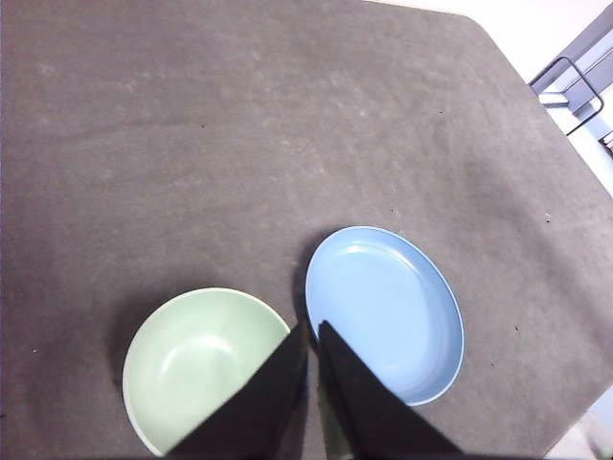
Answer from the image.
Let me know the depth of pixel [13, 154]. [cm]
40.1 cm.
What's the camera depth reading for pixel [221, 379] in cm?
38.2 cm.
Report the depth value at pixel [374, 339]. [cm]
46.4 cm.
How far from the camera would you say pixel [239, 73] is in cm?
59.7 cm.
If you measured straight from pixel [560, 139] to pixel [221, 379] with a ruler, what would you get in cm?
91.2 cm.
